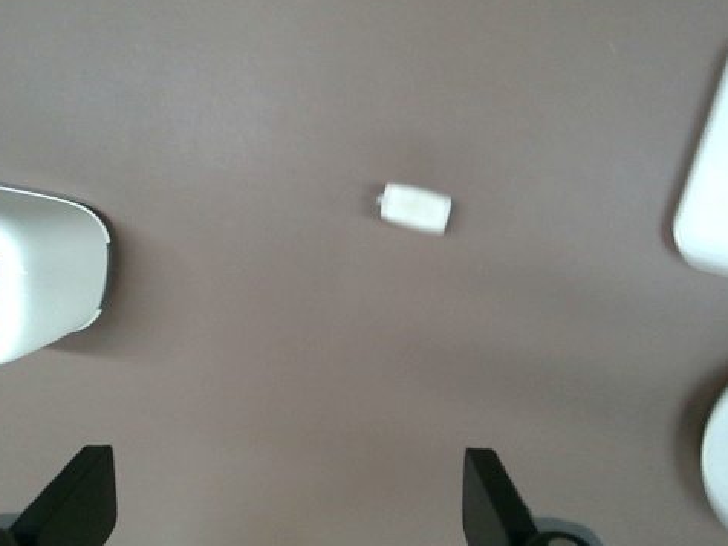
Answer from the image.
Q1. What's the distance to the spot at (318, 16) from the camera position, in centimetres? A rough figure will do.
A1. 56

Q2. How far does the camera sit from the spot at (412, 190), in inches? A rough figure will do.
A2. 22

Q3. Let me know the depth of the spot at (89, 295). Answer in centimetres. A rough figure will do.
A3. 55

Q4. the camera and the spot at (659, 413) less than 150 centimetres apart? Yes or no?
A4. Yes

